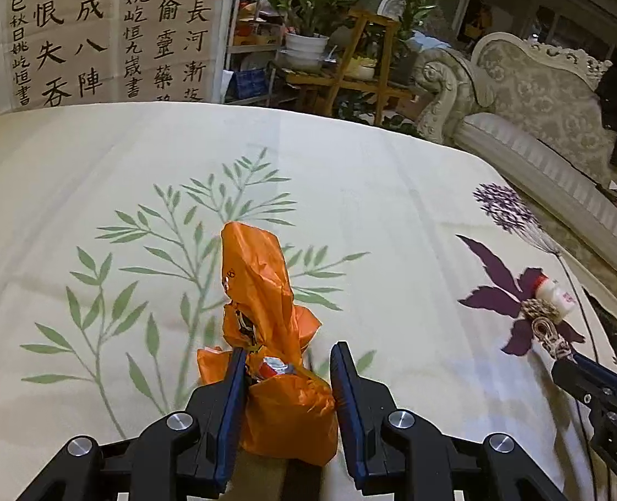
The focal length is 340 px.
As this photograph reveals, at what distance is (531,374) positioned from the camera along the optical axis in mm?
177

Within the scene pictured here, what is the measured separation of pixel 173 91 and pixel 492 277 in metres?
0.934

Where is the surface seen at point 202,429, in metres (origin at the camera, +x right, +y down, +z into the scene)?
(-0.026, 0.044, 0.071)

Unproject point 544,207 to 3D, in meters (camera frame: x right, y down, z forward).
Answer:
(1.097, -0.220, 1.284)

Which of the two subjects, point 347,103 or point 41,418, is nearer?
point 41,418

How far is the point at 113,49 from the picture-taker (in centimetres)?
61.5

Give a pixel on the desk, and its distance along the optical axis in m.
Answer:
(65, 163), 0.235 m

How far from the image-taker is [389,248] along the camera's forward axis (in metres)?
0.236

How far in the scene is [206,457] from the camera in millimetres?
64

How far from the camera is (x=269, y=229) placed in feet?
0.731

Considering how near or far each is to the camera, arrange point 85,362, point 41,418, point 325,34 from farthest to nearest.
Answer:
point 325,34, point 85,362, point 41,418

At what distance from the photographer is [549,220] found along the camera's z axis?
50.82 inches

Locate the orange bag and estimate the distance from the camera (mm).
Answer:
[280, 345], 110 mm

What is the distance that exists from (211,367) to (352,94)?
1.320m

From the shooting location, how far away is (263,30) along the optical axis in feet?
3.729

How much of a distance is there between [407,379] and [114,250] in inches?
7.18

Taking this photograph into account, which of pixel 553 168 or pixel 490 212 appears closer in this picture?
pixel 490 212

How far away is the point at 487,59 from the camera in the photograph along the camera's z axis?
1696 millimetres

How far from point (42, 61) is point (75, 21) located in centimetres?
11.8
